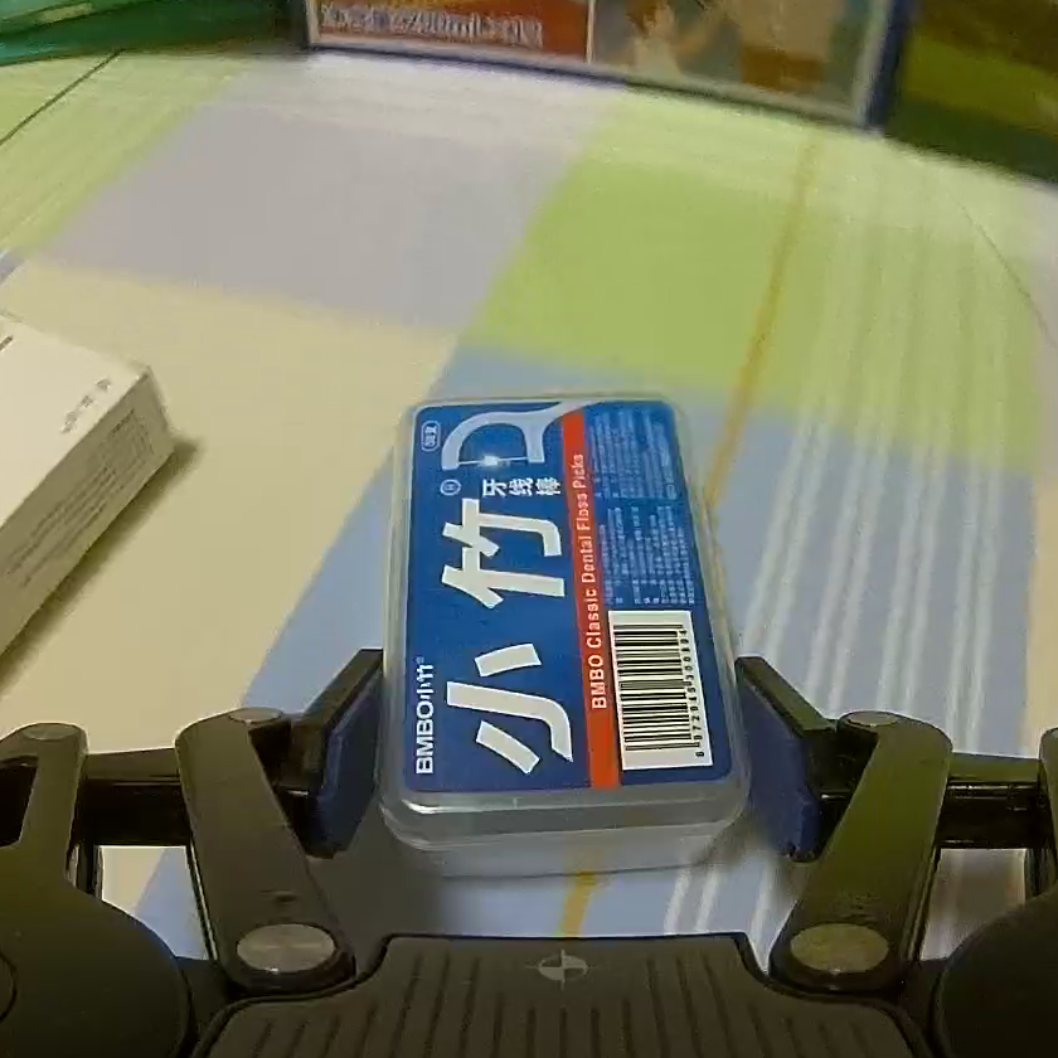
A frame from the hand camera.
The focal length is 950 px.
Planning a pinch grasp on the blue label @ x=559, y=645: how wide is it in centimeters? 4.4 centimeters.
